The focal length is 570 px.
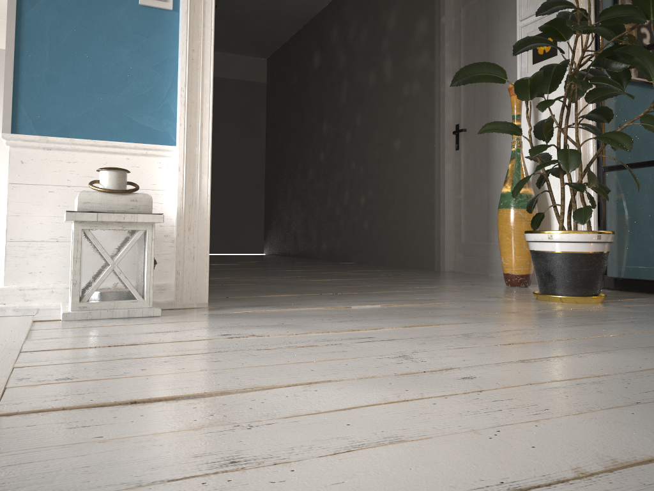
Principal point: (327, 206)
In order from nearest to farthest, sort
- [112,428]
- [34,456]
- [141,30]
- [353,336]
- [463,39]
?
[34,456], [112,428], [353,336], [141,30], [463,39]

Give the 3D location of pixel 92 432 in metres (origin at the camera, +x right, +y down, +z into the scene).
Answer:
(-0.31, 0.30, 0.74)

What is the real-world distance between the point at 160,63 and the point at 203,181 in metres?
0.48

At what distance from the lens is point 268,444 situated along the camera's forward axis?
69 cm

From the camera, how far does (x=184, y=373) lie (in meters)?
1.05

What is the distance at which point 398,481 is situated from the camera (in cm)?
59

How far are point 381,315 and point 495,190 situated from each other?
252cm

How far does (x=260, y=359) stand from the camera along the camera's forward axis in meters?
1.18

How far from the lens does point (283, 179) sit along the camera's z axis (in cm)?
785

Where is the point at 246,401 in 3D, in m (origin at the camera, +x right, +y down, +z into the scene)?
(-0.13, 0.31, 0.89)

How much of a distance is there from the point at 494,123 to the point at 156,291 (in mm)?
1607

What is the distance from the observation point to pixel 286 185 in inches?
304

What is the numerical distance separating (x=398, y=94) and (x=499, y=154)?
138cm

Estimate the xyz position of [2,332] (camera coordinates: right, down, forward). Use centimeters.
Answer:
(-84, 32, 146)

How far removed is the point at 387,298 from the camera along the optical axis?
7.83ft

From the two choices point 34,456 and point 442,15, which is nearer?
point 34,456

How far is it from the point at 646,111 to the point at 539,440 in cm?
205

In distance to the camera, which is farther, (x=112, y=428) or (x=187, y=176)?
(x=187, y=176)

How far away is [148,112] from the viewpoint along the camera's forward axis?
214cm

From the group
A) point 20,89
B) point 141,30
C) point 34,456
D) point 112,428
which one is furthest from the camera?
point 141,30

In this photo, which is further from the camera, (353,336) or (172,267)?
(172,267)

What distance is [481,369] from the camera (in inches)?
43.5

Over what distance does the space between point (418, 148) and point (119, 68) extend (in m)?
3.13
